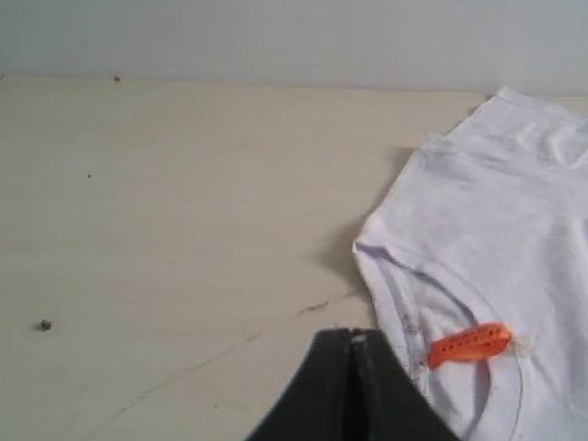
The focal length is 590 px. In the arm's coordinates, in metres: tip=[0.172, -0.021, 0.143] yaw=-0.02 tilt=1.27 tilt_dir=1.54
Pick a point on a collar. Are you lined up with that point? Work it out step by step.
Collar: at (444, 280)
Spot straight below the gripper: below the image
Offset right in the image ~ 0.074 m
Offset up in the image ~ 0.220 m
Image right, in the arm's axes = (cos(yaw), sin(yaw)) = (cos(-0.02), sin(-0.02)) = (1.000, -0.020)
Image up, in the arm's axes = (-sin(yaw), cos(yaw)) = (0.020, 1.000)
Move = offset right * image right + offset up * image up = 0.074 * (1.000, -0.020) + 0.220 * (0.020, 1.000) = (0.078, 0.219) m
New position = tip + move = (0.172, -0.021) + (0.078, 0.219) = (0.250, 0.198) m
Distance to move = sqrt(0.078**2 + 0.219**2) = 0.232 m
Lined up (within 0.02 m)? 0.232 >= 0.02, so no
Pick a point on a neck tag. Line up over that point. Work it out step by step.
Neck tag: at (470, 343)
Spot straight below the gripper: below the image
Offset right in the image ~ 0.076 m
Offset up in the image ~ 0.151 m
Image right, in the arm's axes = (cos(yaw), sin(yaw)) = (cos(-0.02), sin(-0.02)) = (1.000, -0.020)
Image up, in the arm's axes = (-sin(yaw), cos(yaw)) = (0.020, 1.000)
Move = offset right * image right + offset up * image up = 0.076 * (1.000, -0.020) + 0.151 * (0.020, 1.000) = (0.079, 0.149) m
New position = tip + move = (0.172, -0.021) + (0.079, 0.149) = (0.251, 0.128) m
Distance to move = sqrt(0.079**2 + 0.149**2) = 0.169 m
Already lined up (within 0.02 m)? 0.169 >= 0.02, so no
